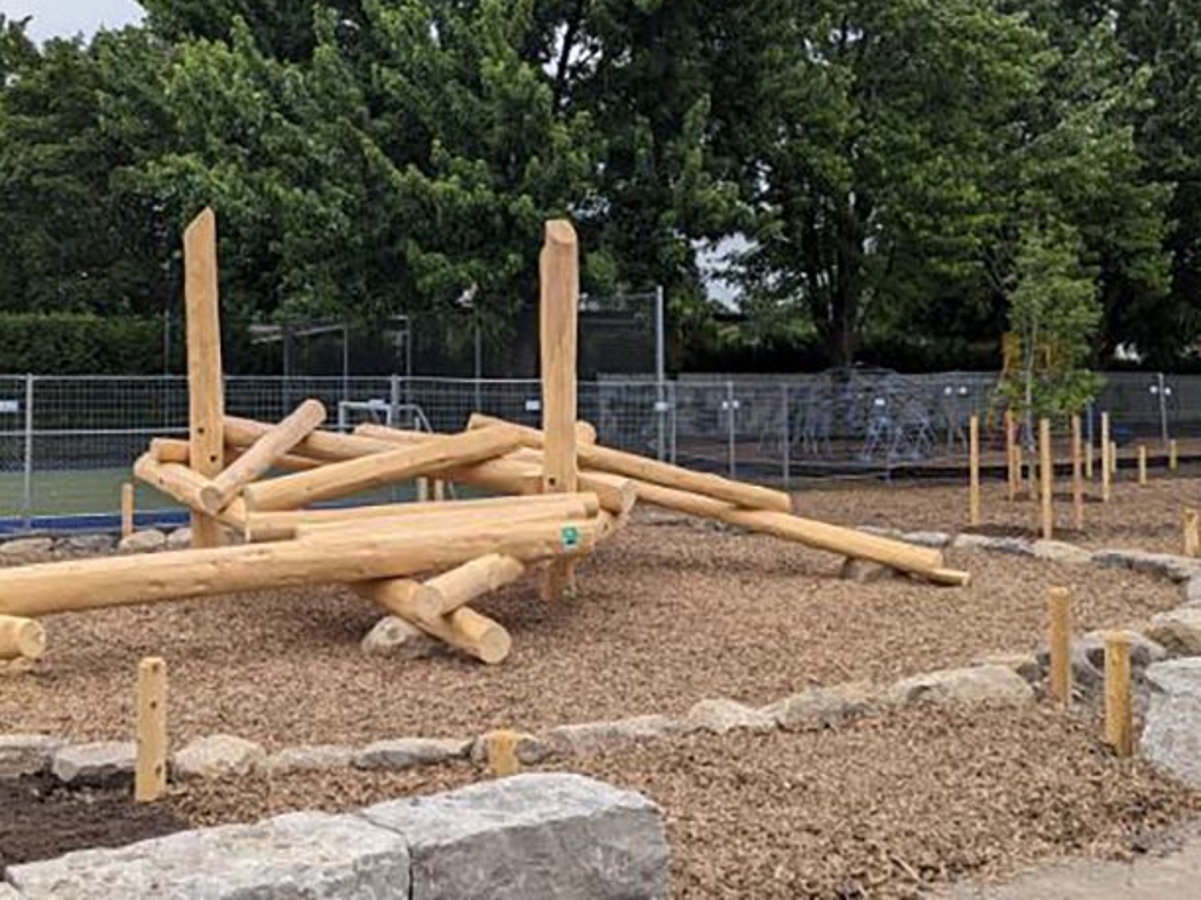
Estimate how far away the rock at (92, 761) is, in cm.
550.8
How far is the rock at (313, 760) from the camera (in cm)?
575.4
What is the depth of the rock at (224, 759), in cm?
566.0
